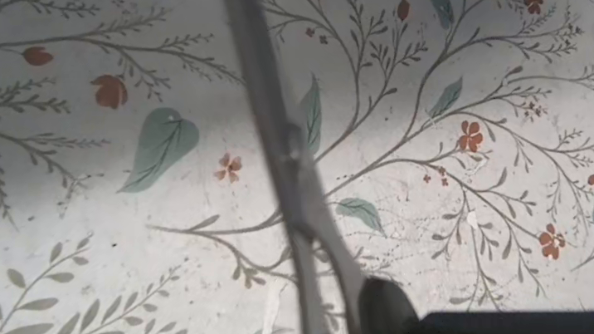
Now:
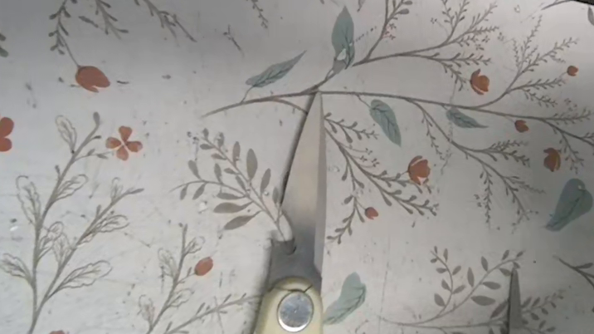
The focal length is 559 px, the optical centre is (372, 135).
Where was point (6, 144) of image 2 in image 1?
out of view
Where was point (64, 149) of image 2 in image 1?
out of view
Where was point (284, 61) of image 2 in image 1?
out of view
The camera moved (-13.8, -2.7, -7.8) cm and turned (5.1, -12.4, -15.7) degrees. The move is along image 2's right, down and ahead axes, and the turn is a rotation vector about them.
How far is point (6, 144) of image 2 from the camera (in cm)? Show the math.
In image 1: out of view, so can't triangulate
Estimated depth ≈ 20.6 cm
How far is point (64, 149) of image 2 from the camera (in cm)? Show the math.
In image 1: out of view, so can't triangulate
Estimated depth ≈ 21.3 cm
